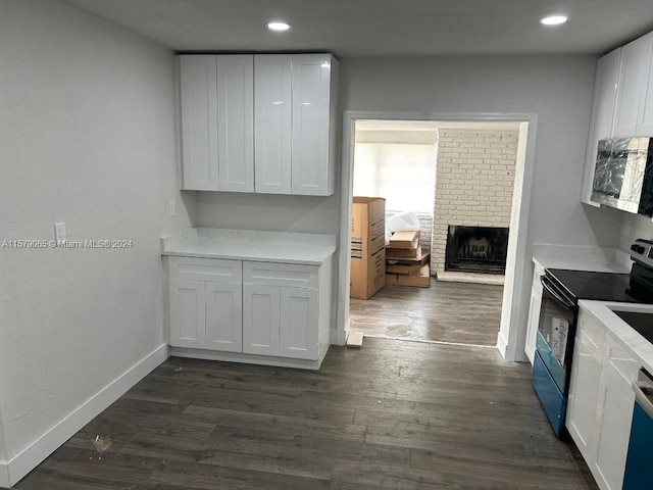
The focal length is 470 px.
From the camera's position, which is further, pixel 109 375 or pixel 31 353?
pixel 109 375

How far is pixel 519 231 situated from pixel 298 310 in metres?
1.84

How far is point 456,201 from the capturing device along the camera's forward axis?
6812 millimetres

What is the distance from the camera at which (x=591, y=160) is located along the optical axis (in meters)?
3.43

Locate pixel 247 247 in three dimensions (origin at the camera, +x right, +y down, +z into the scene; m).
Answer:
(-0.66, 0.02, 3.90)

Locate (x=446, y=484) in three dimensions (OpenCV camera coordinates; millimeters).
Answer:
(608, 1214, 2381)

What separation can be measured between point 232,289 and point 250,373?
0.65 meters

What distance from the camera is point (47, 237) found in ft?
8.04

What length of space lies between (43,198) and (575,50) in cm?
349

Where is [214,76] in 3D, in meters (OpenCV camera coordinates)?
(-0.86, -1.30, 3.62)

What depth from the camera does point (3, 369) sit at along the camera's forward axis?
7.35ft

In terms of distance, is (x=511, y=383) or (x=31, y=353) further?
(x=511, y=383)

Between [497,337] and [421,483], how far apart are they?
91.7 inches

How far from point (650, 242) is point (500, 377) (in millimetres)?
1417

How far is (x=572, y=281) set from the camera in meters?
2.90

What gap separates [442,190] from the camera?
6809mm

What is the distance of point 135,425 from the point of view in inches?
111

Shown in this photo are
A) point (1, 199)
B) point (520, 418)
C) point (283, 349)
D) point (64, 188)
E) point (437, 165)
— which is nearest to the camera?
point (1, 199)

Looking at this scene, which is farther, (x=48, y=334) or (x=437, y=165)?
(x=437, y=165)

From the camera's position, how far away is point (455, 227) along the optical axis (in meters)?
6.87

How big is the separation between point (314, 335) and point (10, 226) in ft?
6.79

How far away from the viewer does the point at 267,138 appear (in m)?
3.64

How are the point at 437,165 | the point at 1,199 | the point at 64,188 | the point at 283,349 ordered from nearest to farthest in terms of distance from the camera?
the point at 1,199 < the point at 64,188 < the point at 283,349 < the point at 437,165
